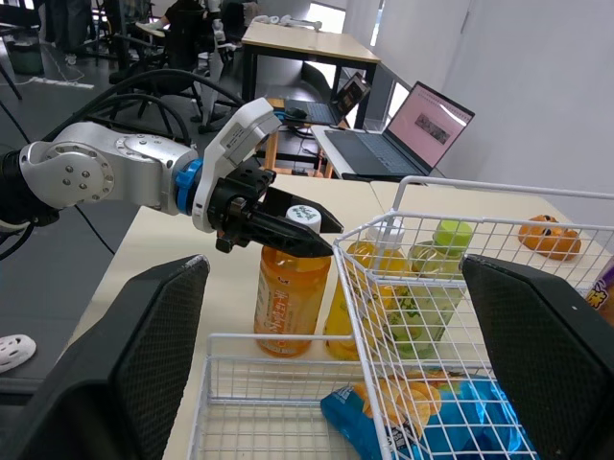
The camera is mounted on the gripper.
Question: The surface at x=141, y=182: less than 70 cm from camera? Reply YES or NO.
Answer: YES

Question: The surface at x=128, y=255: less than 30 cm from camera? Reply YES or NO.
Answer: NO

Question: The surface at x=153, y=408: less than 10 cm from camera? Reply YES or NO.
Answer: YES

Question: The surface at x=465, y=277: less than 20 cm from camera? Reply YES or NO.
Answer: YES

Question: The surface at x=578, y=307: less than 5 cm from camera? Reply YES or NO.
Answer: NO

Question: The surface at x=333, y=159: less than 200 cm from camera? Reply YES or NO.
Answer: YES

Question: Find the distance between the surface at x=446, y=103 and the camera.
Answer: approximately 105.6 cm

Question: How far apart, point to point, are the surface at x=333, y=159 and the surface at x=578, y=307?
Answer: approximately 99.2 cm

